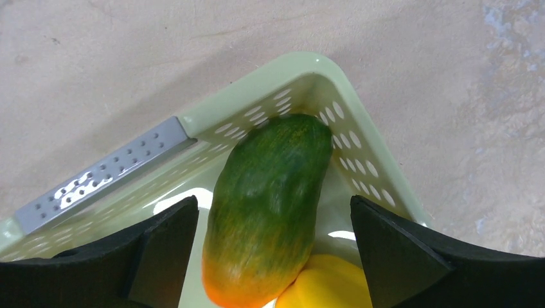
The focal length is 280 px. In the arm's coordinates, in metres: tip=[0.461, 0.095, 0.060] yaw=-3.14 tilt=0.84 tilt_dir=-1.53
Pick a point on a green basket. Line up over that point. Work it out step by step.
Green basket: pixel (301, 83)
Spot straight below the gripper: (274, 207)
Error right in the picture ≈ 0.013 m
Error up in the picture ≈ 0.055 m
Picture right, in the arm's axes = (cos(yaw), sin(yaw)) = (cos(-3.14), sin(-3.14)) = (-1.000, -0.002)
Picture up, in the arm's axes = (-sin(yaw), cos(yaw)) = (0.002, -1.000)
Move = error right * picture right + error up * picture up = 0.013 * (-1.000, -0.002) + 0.055 * (0.002, -1.000) = (-0.013, -0.055) m
New position = tip + move = (0.461, 0.095) + (-0.013, -0.055) = (0.448, 0.040) m
Length of the move = sqrt((-0.013)^2 + (-0.055)^2) = 0.057 m
Lined up before the move (within 0.02 m)? 0.057 >= 0.02, so no
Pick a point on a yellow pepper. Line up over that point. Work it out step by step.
Yellow pepper: pixel (330, 285)
Spot straight below the gripper: (274, 207)
Error right in the picture ≈ 0.030 m
Error up in the picture ≈ -0.042 m
Picture right, in the arm's axes = (cos(yaw), sin(yaw)) = (cos(-3.14), sin(-3.14)) = (-1.000, -0.002)
Picture up, in the arm's axes = (-sin(yaw), cos(yaw)) = (0.002, -1.000)
Move = error right * picture right + error up * picture up = 0.030 * (-1.000, -0.002) + (-0.042) * (0.002, -1.000) = (-0.030, 0.042) m
New position = tip + move = (0.461, 0.095) + (-0.030, 0.042) = (0.431, 0.137) m
Length of the move = sqrt((-0.030)^2 + 0.042^2) = 0.052 m
Lined up before the move (within 0.02 m)? 0.052 >= 0.02, so no
